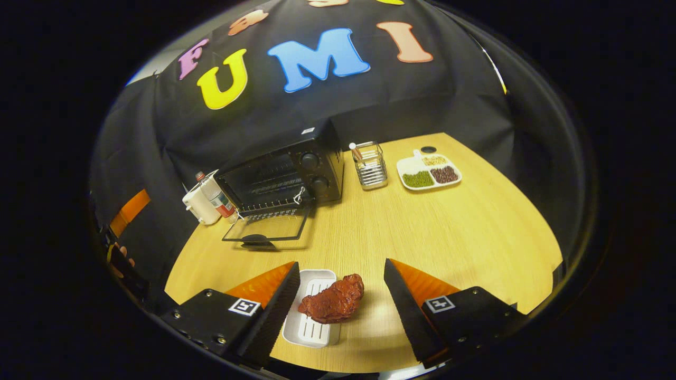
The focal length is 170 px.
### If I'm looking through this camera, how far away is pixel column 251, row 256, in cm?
35.5 cm.

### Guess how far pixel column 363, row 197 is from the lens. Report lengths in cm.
40.8 cm.

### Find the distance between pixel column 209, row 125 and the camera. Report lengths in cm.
60.2 cm.

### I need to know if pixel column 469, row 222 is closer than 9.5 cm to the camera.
No.

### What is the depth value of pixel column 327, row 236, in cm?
34.0 cm.

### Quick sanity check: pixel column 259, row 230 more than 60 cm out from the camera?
No.

